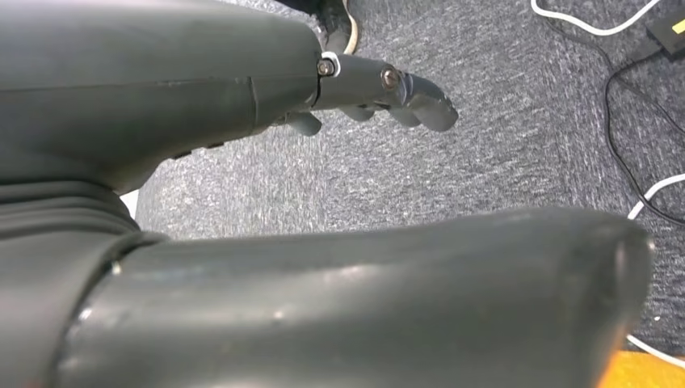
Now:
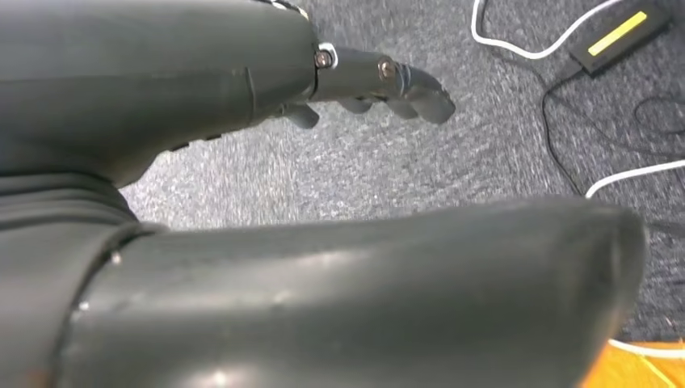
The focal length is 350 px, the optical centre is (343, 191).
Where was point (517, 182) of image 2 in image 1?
[566, 173]
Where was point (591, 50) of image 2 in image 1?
[676, 28]
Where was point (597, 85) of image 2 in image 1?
[676, 69]
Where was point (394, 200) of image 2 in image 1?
[428, 182]
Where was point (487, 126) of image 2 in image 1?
[538, 110]
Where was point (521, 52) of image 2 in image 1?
[587, 27]
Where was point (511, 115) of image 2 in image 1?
[567, 99]
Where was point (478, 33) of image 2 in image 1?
[538, 4]
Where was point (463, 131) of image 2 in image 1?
[510, 113]
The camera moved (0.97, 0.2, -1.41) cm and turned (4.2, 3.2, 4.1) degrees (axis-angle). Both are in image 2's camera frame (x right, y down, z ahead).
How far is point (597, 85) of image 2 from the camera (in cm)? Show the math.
Match in image 1: (676, 69)
Lens distortion: small
With the camera's turn undone = (676, 69) rotated by (-4.2, -3.2, -4.1) degrees = (626, 81)
Disparity in x = 626 − 597 = 29 px
Pixels from centre = 626 − 343 = 283 px
Depth = (focal length × move right − pixels from centre × move ahead) ÷ disparity = (350 × 0.97 − 283 × (-1.41)) ÷ 29 = (339.5 − (-399.03)) ÷ 29 = 738.53 ÷ 29 = 25.5 cm
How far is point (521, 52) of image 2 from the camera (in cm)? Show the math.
Match in image 1: (587, 27)
Lens distortion: small
With the camera's turn undone = (587, 27) rotated by (-4.2, -3.2, -4.1) degrees = (542, 47)
Disparity in x = 542 − 521 = 21 px
Pixels from centre = 542 − 343 = 199 px
Depth = (focal length × move right − pixels from centre × move ahead) ÷ disparity = (350 × 0.97 − 199 × (-1.41)) ÷ 21 = (339.5 − (-280.59)) ÷ 21 = 620.09 ÷ 21 = 29.5 cm
